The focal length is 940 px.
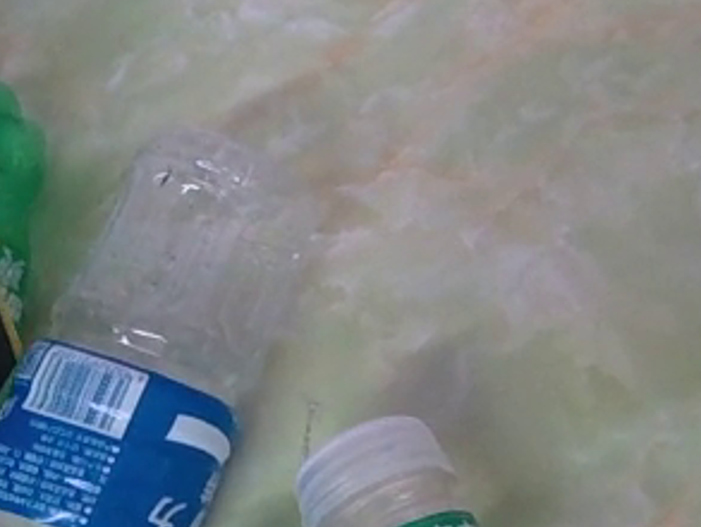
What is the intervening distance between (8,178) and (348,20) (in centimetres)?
13.7

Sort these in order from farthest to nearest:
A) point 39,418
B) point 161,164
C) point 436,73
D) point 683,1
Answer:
point 436,73 > point 683,1 > point 161,164 > point 39,418

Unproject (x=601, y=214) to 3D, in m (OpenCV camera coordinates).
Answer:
(0.080, -0.016, 0.288)

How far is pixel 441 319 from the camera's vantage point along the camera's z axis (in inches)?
11.66

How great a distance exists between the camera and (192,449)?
268mm

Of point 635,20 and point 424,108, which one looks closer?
point 635,20

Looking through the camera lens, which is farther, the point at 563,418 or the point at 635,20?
the point at 635,20

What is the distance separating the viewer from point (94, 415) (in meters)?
0.26

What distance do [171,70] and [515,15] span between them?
14.7 centimetres

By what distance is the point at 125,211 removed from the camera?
0.29m

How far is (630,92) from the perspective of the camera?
0.30 metres

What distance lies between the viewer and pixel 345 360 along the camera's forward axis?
1.001 ft

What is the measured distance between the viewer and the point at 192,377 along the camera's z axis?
0.27 meters

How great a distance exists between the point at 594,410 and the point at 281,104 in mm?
172

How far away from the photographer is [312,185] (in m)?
0.34

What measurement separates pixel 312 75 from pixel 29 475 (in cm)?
17.9

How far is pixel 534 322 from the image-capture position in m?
0.28

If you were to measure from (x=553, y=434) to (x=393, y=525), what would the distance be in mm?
61

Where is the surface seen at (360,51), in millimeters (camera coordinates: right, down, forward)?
(4, -81, 358)

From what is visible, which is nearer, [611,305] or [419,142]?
[611,305]

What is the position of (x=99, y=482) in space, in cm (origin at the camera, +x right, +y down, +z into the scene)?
(-6.4, 5.6, 25.5)

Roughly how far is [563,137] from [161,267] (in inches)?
5.28

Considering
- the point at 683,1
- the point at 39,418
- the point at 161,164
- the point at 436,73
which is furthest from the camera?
the point at 436,73
